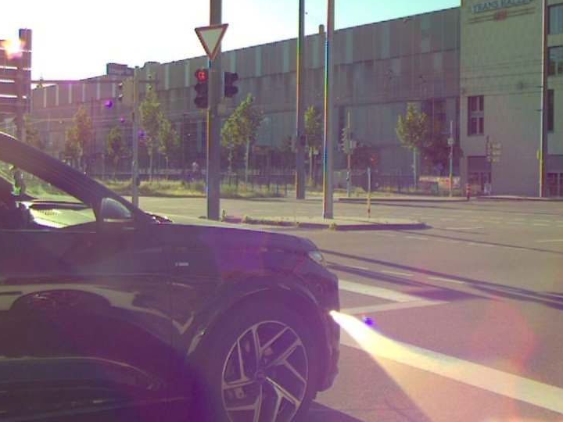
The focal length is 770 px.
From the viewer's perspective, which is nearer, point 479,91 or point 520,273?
point 520,273

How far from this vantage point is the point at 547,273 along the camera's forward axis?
10743mm

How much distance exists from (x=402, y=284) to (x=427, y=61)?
72612 millimetres

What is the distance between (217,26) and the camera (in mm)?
15943

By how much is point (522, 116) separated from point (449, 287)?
65.9 meters

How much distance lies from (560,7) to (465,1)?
369 inches

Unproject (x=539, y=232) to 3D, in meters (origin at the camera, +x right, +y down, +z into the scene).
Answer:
(5.36, 0.39, 17.25)

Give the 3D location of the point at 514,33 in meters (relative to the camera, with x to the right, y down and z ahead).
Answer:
(20.67, -15.53, 72.00)

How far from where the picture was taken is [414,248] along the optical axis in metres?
13.1

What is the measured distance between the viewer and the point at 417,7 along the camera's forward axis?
79.5 meters

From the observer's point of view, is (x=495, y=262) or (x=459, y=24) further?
(x=459, y=24)

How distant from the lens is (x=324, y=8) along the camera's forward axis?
19.8 m

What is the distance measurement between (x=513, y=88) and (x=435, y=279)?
217 feet

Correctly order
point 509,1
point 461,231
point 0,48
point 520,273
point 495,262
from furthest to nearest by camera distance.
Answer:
point 509,1 → point 0,48 → point 461,231 → point 495,262 → point 520,273

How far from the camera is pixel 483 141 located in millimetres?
70007

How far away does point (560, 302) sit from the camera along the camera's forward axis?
8.60 meters

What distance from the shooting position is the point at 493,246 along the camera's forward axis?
13755mm

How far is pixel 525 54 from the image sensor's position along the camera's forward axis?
234 feet

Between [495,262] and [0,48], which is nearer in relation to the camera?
[495,262]

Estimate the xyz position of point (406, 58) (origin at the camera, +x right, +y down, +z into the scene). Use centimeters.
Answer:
(1258, -1515, 8070)

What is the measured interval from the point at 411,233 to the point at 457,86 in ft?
206

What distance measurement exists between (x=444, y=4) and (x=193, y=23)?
65.4 m

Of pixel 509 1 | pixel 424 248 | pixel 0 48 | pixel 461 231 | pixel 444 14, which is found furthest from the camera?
pixel 444 14
